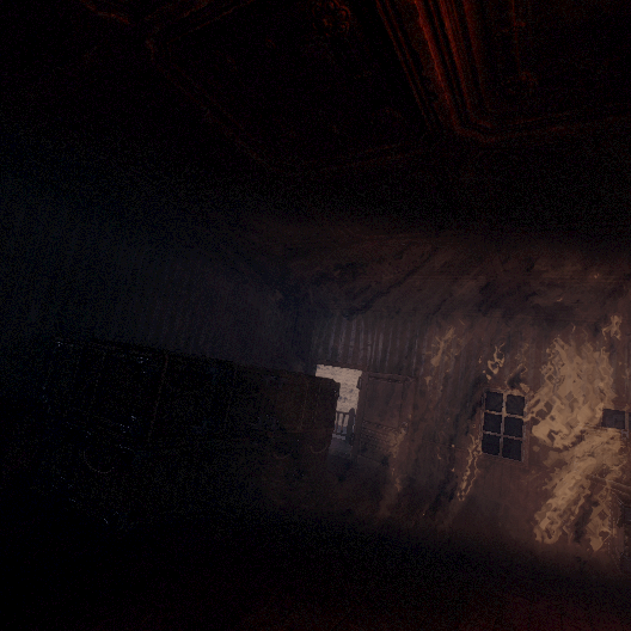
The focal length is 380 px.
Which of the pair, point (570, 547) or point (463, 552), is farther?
point (570, 547)

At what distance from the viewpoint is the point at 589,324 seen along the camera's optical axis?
7.56 m

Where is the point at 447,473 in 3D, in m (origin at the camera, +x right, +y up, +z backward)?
(2.83, -3.39, -8.24)

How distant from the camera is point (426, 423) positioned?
873cm

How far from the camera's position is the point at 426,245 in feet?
18.3

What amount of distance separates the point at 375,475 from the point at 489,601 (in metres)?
4.65

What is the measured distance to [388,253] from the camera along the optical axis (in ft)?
20.2

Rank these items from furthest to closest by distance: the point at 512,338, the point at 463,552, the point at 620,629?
the point at 512,338, the point at 463,552, the point at 620,629

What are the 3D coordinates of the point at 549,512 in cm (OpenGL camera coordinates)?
(438, -368, -722)

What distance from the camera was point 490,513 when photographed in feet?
22.2

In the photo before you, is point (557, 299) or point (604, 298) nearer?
point (604, 298)

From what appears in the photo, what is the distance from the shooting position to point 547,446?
748 cm

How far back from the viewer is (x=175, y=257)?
679cm

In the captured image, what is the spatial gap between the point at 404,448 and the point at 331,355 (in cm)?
313

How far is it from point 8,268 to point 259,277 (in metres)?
4.64

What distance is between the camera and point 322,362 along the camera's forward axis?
10.4 metres

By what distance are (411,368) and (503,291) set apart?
2.94 meters

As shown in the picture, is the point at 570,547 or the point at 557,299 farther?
the point at 557,299

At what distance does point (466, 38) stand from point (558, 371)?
721 centimetres

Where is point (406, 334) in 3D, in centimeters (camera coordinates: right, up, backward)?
(225, -45, -941)

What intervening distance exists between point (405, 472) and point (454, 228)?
5.49m

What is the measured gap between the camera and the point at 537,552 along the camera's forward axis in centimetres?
519

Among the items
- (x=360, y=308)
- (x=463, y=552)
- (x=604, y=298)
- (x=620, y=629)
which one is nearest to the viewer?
(x=620, y=629)
